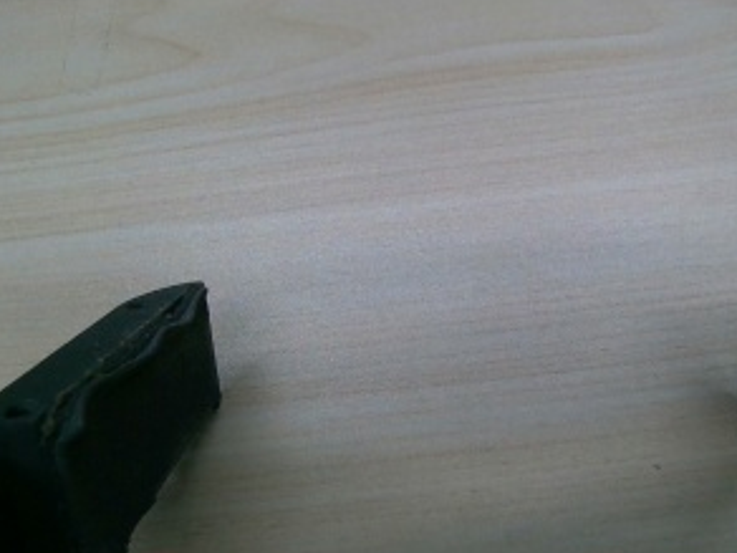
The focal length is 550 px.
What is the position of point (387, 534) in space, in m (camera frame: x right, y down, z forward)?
(0.003, 0.041, 0.087)

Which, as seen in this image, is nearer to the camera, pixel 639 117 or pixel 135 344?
pixel 135 344

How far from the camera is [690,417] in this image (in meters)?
0.09

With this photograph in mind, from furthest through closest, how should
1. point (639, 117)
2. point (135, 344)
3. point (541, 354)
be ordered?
point (639, 117)
point (541, 354)
point (135, 344)

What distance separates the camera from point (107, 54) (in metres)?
0.14

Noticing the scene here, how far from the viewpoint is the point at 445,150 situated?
119mm

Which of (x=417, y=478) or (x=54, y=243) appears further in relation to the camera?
(x=54, y=243)

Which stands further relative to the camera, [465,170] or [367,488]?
[465,170]

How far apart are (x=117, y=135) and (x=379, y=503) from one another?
9.9cm

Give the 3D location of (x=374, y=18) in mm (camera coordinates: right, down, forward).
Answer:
(2, -65, 139)

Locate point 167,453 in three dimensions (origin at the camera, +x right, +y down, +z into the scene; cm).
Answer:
(-2.6, 2.3, 7.5)

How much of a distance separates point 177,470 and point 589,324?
7.6cm

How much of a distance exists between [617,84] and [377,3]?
2.53 inches

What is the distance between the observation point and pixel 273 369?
10.1cm

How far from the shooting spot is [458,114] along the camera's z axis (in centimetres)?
12.3

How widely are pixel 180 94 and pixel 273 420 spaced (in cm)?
8.1

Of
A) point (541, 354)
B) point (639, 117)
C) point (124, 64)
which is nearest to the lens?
point (541, 354)

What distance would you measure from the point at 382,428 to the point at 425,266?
0.03m

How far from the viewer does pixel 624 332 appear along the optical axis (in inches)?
3.81

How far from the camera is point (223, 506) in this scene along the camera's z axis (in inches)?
3.63

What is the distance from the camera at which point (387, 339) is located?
10.2 centimetres

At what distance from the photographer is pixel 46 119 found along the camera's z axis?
0.13 meters

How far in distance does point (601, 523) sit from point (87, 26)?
162 mm
